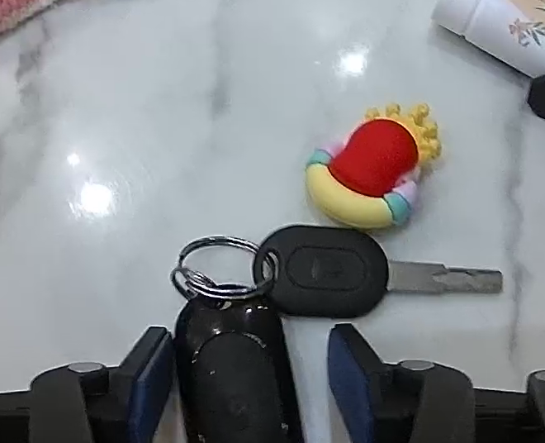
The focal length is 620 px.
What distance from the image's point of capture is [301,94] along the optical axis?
0.212 metres

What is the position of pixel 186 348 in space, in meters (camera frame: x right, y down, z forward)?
(-0.022, 0.033, 0.158)

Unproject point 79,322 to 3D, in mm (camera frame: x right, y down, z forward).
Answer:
(-56, 30, 173)

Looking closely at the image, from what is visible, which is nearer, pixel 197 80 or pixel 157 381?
pixel 157 381

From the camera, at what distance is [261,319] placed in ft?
0.526

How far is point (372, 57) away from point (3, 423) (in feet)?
0.595

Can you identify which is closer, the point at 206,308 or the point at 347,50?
the point at 206,308

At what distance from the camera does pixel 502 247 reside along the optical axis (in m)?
0.185

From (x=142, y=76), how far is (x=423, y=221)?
11.1cm

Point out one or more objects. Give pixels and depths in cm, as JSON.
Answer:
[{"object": "bottle", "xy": [533, 15], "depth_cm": 19.9}, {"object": "black key fob", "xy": [239, 407], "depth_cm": 14.7}, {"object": "car key", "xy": [334, 269], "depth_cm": 17.2}]

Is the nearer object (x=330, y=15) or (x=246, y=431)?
(x=246, y=431)

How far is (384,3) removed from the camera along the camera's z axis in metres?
0.235

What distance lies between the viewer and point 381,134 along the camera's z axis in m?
0.181

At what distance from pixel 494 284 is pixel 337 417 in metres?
0.062

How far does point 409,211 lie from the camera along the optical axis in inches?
6.93

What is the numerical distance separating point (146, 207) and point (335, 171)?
60mm

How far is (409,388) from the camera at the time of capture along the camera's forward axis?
0.366 ft

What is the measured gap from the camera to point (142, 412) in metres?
0.112
